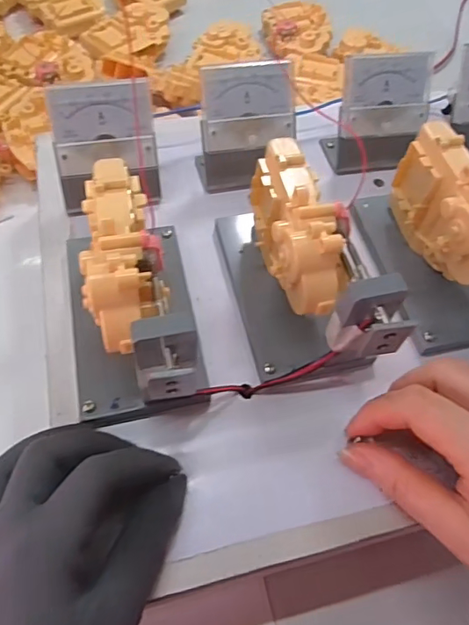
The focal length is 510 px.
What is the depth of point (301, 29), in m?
0.565
